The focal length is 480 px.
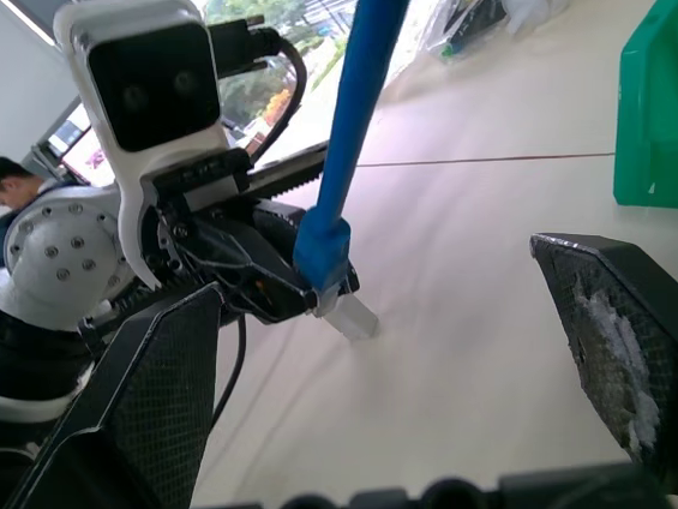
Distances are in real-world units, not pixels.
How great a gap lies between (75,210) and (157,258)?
59 mm

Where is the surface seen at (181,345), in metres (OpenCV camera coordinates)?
(-0.027, 0.016, 0.081)

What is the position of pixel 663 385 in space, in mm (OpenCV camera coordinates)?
(42, 17, 62)

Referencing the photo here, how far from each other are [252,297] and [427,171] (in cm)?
29.7

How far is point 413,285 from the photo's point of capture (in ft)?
1.022

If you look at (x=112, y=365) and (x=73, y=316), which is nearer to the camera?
(x=112, y=365)

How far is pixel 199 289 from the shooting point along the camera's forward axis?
99mm

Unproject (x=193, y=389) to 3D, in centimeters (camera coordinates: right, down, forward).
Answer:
(-2.5, 2.3, 8.1)

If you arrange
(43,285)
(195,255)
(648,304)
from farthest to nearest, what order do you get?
(43,285)
(195,255)
(648,304)

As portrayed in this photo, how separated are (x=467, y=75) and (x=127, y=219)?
415 mm

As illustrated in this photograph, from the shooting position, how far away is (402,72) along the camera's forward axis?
0.611 metres

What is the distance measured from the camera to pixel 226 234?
0.492 feet

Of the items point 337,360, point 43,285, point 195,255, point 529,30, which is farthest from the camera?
point 529,30

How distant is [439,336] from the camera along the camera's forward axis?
265 millimetres

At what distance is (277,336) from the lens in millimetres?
376

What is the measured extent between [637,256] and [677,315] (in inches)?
0.56

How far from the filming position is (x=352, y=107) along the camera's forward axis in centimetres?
7.0

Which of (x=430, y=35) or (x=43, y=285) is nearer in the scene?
(x=43, y=285)

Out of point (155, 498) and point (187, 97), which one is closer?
point (155, 498)

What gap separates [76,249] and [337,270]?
0.153m

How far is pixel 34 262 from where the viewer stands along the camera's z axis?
0.210 m

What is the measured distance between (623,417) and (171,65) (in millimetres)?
156

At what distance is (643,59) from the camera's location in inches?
8.15
